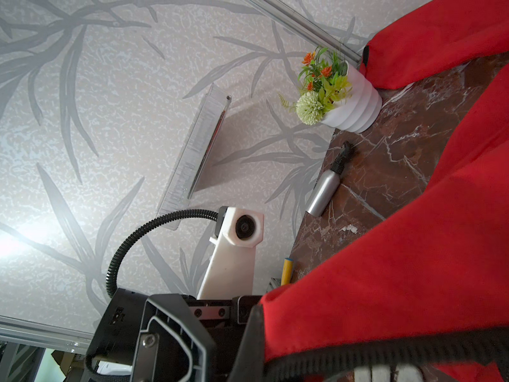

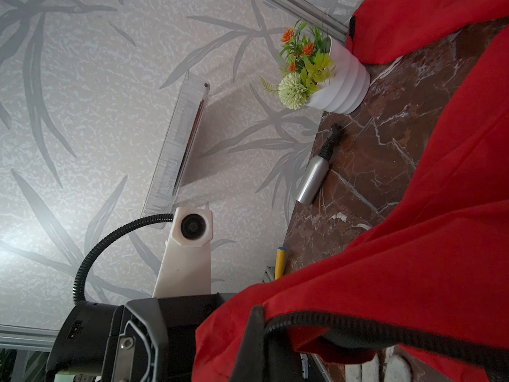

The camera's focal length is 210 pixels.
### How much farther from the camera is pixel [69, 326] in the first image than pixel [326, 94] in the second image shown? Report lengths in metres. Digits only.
0.182

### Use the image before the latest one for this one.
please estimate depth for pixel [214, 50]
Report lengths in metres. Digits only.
0.636

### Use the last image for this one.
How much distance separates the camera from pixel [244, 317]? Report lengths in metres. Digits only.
0.112

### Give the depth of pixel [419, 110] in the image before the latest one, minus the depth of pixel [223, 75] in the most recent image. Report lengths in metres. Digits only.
-0.246

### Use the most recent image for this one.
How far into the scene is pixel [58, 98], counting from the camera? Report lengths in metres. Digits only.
0.548

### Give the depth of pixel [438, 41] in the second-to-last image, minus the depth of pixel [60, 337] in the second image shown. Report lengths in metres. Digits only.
0.164

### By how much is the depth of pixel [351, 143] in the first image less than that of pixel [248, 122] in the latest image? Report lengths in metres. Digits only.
0.107

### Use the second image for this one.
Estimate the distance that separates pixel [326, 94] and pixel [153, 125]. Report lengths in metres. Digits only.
0.456

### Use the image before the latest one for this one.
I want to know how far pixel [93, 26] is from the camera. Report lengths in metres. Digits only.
0.574

